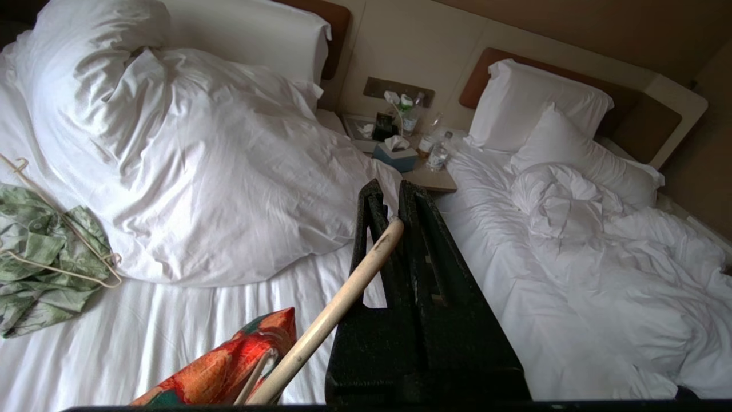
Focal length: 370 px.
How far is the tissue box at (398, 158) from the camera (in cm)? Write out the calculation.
Real size ≈ 18.4 cm
Edge pixels: (373, 154), (415, 162)
Apparent size = √((415 - 373)² + (162 - 154)²) = 43 px
Distance = focal length × real size / apparent size = 370 × 18.4 / 43 = 158.3 cm
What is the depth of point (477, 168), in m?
1.663
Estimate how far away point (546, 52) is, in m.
1.759
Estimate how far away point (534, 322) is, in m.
1.142
